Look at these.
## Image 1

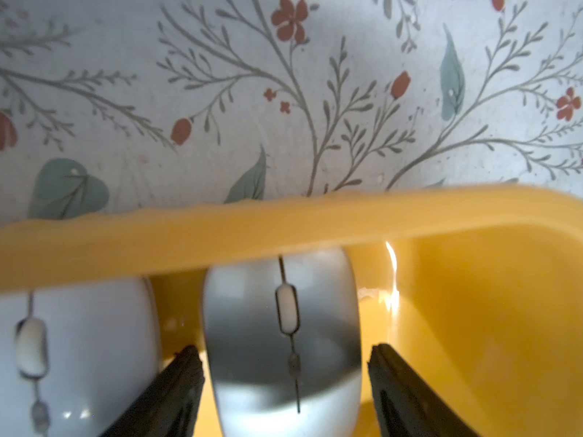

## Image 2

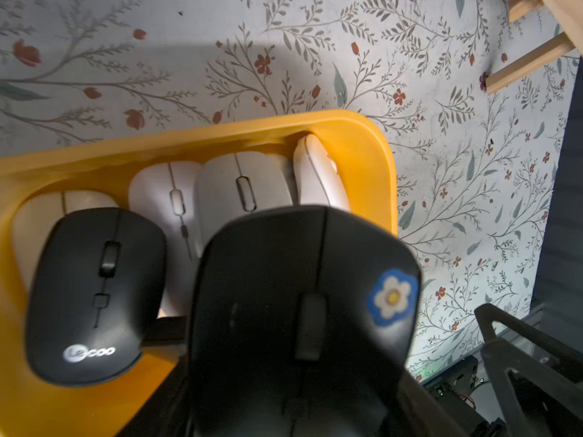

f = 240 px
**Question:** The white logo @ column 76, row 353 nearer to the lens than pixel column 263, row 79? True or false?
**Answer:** True

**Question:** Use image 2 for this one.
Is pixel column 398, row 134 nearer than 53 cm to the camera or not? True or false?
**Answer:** True

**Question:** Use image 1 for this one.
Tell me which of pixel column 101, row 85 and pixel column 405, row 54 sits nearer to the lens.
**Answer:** pixel column 101, row 85

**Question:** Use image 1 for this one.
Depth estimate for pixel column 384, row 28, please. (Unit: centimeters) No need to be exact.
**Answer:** 9

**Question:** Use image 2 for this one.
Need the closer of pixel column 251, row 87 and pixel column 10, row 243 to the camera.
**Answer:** pixel column 10, row 243

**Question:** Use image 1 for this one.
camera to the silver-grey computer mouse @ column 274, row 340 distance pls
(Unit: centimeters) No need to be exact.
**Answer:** 8

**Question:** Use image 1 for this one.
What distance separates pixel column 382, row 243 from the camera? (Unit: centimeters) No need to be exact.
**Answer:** 10

